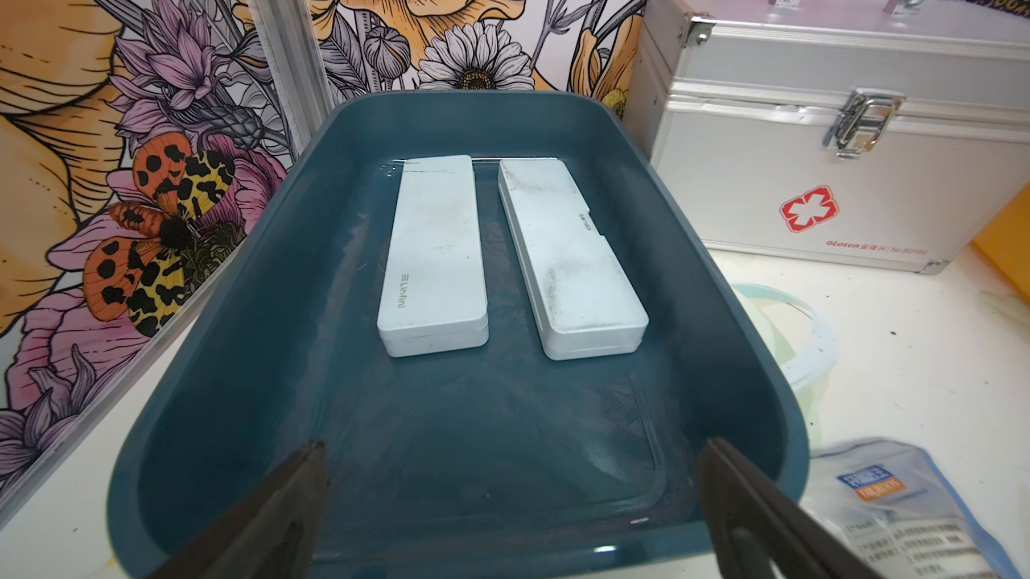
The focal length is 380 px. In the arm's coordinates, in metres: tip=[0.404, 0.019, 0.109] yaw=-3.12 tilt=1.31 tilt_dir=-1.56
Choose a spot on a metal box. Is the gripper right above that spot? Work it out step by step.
Metal box: at (839, 131)
Going straight down, the gripper lands at: (510, 566)
Gap right in the picture ~ 0.210 m
Gap up in the picture ~ 0.195 m
Picture right, in the arm's axes = (cos(yaw), sin(yaw)) = (cos(-3.12), sin(-3.12)) = (-1.000, -0.022)
Picture up, in the arm's axes = (-sin(yaw), cos(yaw)) = (0.022, -1.000)
Move = gap right * picture right + gap up * picture up = 0.210 * (-1.000, -0.022) + 0.195 * (0.022, -1.000) = (-0.206, -0.200) m
Goal = tip + move = (0.404, 0.019) + (-0.206, -0.200) = (0.198, -0.181) m
Distance to move = sqrt((-0.206)**2 + (-0.200)**2) = 0.287 m
Lined up (within 0.02 m)? 0.287 >= 0.02, so no
